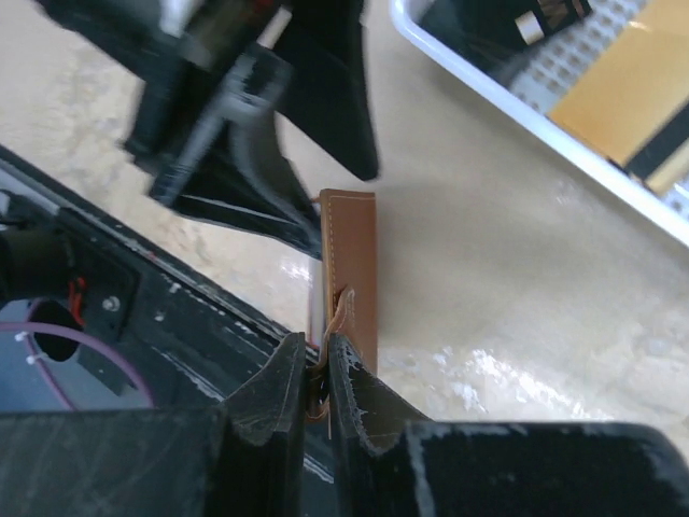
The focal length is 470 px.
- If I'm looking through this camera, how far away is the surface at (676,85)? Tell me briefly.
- Roughly 20.9cm.
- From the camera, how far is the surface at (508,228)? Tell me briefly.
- The camera is 27.3cm from the surface at (508,228).
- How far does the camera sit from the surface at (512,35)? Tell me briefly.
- 23.4cm from the camera.
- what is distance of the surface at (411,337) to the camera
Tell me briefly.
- Estimated at 30.2cm.
